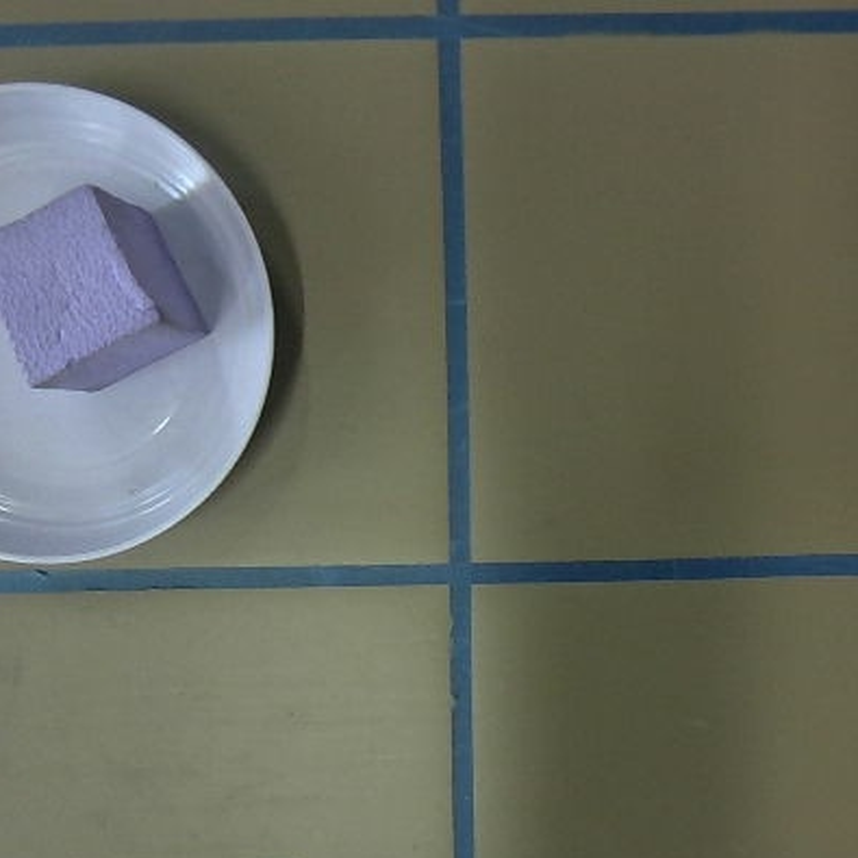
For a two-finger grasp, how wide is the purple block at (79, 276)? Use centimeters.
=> 7.2 cm
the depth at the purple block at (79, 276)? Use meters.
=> 0.380 m
